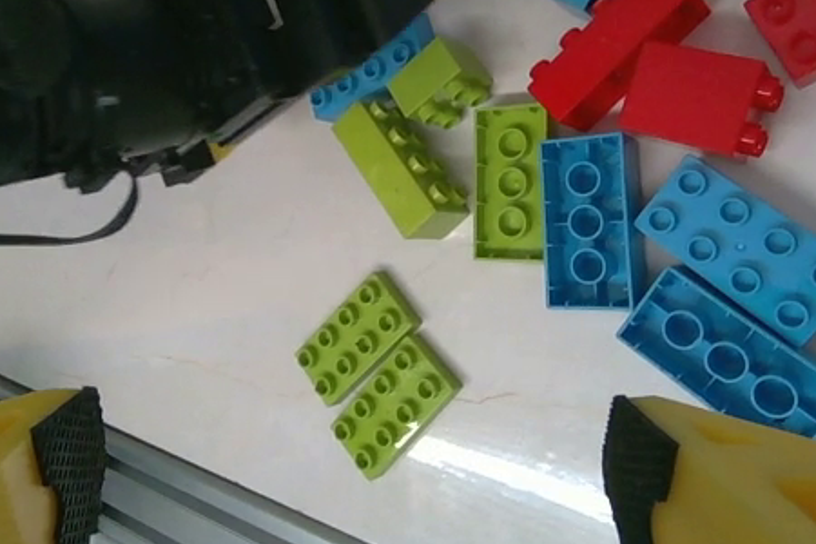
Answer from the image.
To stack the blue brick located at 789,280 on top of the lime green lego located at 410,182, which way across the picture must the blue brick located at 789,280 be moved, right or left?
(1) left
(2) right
1

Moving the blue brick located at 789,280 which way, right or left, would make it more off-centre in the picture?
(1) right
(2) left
1

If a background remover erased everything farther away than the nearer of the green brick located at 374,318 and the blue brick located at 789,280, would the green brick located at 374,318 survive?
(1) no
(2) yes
1

